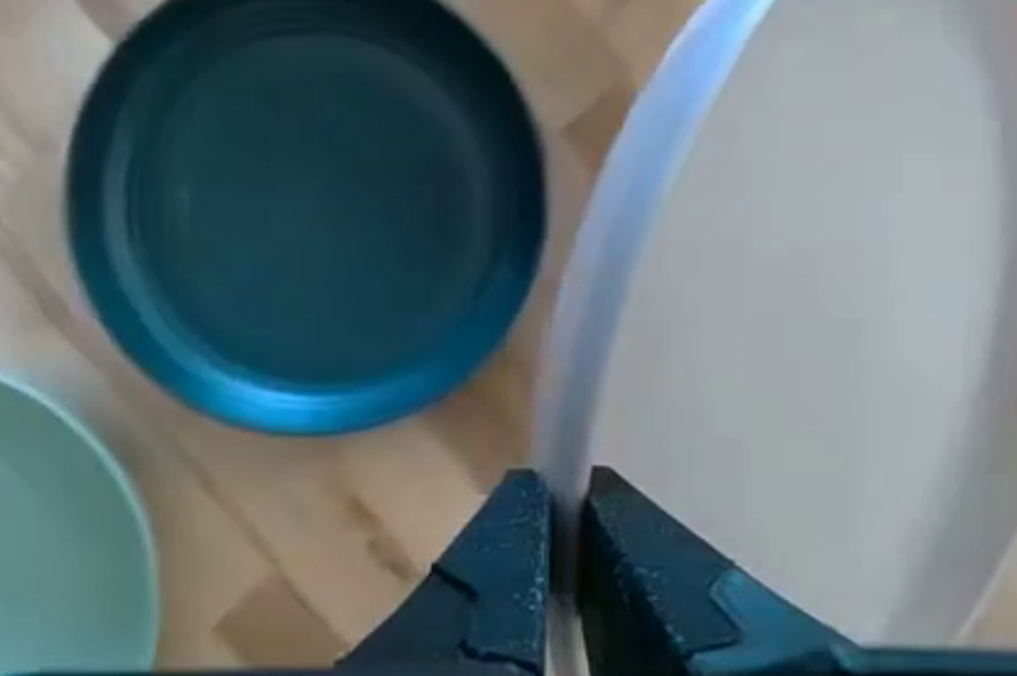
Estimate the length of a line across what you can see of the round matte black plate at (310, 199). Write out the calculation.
True size ~ 19.5 cm
Edges: (69, 197), (542, 197)
Apparent size = 542 - 69 = 473 px
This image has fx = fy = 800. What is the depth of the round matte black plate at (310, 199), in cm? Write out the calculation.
Depth = focal length * true size / apparent size = 800 * 19.5 / 473 = 33.0 cm
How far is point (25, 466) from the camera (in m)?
0.34
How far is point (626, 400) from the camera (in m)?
0.12
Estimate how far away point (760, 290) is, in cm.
14.1
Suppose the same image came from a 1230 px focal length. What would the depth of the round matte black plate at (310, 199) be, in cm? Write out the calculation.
Depth = focal length * true size / apparent size = 1230 * 19.5 / 473 = 50.7 cm
